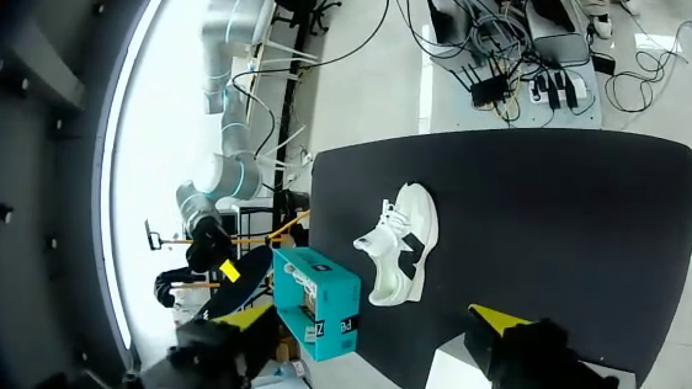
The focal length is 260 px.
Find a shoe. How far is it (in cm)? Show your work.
Position in the image: (403, 239)
Opposite edges: (377, 305), (412, 184)
Span in pixels = √((412 − 377)² + (305 − 184)²) = 126 px
True span ≈ 28.4 cm
Depth = focal length × true span ÷ span in pixels = 260 × 28.4 ÷ 126 = 58.6 cm
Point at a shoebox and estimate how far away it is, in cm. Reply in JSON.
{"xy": [329, 297], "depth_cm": 72.7}
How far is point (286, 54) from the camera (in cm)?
308.3
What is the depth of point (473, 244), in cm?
49.8
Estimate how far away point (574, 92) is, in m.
0.697
